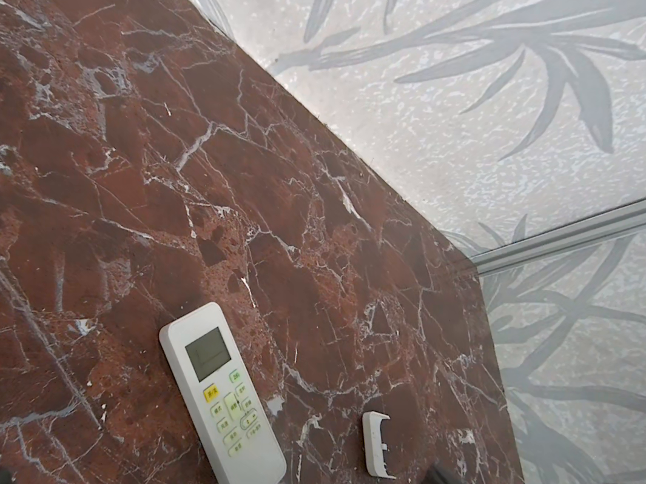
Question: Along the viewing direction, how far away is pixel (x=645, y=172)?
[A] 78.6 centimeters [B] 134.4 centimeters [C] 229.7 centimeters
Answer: [A] 78.6 centimeters

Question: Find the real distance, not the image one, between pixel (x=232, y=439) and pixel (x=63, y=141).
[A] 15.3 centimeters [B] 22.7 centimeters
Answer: [B] 22.7 centimeters

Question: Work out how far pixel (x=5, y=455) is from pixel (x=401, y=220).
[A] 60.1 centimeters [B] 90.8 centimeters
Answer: [A] 60.1 centimeters

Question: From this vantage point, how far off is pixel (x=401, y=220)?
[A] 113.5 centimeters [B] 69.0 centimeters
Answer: [B] 69.0 centimeters

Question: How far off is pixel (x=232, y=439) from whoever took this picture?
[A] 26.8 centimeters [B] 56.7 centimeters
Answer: [A] 26.8 centimeters

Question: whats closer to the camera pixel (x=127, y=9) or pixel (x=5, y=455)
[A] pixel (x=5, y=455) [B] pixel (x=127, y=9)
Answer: [A] pixel (x=5, y=455)

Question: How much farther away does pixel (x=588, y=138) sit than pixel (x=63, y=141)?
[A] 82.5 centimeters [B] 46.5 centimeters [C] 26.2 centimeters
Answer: [B] 46.5 centimeters

